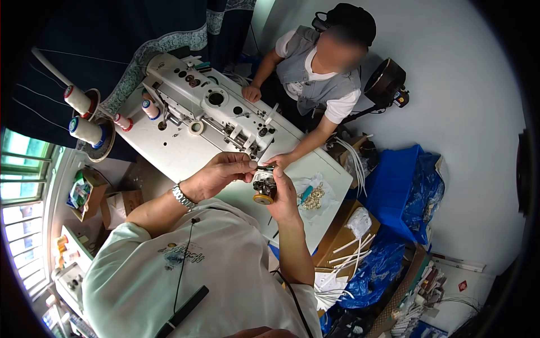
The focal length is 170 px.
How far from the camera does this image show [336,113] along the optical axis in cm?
68.6

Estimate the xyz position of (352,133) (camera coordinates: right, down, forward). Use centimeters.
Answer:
(90.6, -42.6, 162.5)

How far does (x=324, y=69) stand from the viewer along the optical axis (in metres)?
0.583

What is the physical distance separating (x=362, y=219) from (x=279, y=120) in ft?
2.789

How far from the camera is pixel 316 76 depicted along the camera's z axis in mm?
626

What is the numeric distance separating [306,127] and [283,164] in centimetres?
41.9

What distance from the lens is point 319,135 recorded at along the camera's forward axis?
77.2 cm

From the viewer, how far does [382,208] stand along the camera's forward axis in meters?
1.139

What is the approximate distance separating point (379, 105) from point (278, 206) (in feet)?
3.438

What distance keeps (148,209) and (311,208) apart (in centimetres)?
68.8

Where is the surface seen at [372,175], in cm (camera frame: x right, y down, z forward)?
(101.6, 1.6, 144.0)

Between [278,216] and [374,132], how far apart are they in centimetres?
150.9

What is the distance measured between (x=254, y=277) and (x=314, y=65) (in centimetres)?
74.5

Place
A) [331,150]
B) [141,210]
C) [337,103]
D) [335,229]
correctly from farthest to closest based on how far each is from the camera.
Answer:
[331,150] → [335,229] → [337,103] → [141,210]

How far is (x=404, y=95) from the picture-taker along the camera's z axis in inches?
28.19

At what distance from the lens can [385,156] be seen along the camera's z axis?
140.5 centimetres

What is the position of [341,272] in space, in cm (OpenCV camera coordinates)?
(54.6, 72.0, 102.3)

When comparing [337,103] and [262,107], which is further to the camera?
[262,107]

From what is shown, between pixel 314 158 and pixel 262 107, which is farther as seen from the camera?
pixel 314 158

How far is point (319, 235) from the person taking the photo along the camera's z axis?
2.579 feet

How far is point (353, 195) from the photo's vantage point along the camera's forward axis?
1349 mm

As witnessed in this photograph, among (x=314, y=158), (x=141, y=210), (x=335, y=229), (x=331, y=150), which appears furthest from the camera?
(x=331, y=150)

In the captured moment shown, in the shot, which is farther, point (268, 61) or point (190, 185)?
point (268, 61)
